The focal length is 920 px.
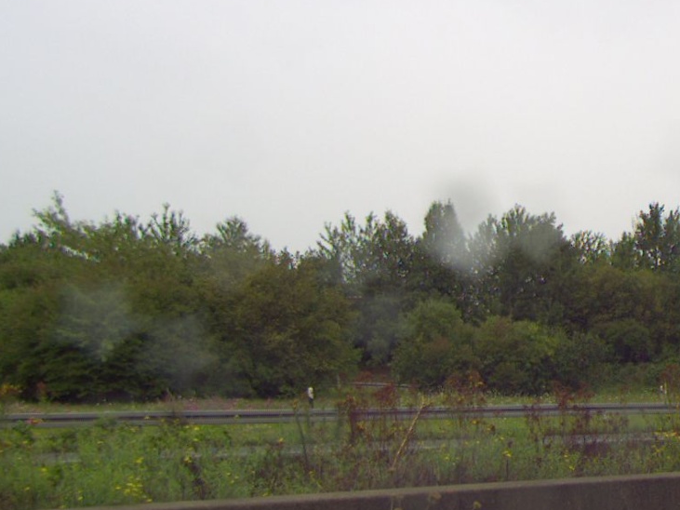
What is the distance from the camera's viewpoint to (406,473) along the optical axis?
464 cm

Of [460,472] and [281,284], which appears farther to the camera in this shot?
[281,284]

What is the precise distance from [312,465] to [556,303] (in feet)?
189

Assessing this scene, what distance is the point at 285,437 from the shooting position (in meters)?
5.36

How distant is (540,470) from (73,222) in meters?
36.4

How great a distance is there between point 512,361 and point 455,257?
88.8 ft

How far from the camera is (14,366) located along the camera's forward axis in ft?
113

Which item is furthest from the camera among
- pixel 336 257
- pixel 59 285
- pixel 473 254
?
pixel 336 257

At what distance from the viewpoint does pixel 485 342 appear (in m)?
39.5

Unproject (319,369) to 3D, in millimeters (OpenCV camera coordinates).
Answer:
(-766, 4472, 37724)

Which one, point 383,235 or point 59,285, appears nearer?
point 59,285

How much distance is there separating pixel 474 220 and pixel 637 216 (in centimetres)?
1421

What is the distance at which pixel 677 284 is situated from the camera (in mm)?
63076

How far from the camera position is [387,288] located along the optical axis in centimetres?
6602

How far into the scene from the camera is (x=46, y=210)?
134 ft

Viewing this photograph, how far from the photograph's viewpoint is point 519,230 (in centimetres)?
6352

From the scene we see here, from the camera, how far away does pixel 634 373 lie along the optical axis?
5708 centimetres

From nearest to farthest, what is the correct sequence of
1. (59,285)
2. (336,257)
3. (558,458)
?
1. (558,458)
2. (59,285)
3. (336,257)

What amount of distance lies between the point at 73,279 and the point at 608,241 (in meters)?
44.7

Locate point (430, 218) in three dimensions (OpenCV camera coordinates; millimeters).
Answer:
(6703, -2612, 67964)

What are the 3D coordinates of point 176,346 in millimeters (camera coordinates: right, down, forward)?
(-5796, 3254, 34552)

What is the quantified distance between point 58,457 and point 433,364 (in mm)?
36950

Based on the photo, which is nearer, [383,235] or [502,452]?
[502,452]
